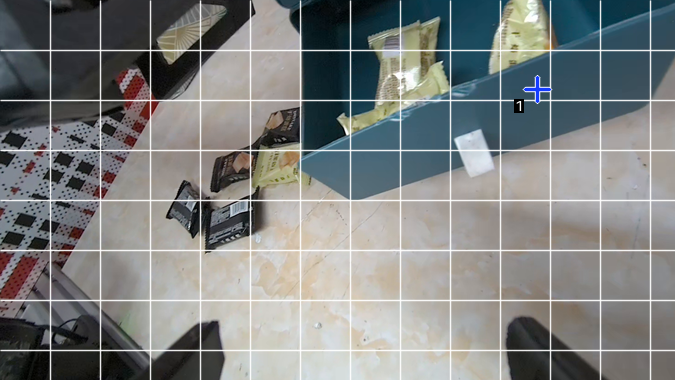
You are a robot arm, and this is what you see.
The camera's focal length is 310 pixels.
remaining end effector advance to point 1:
85 mm
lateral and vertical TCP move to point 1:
right by 83 mm and up by 54 mm
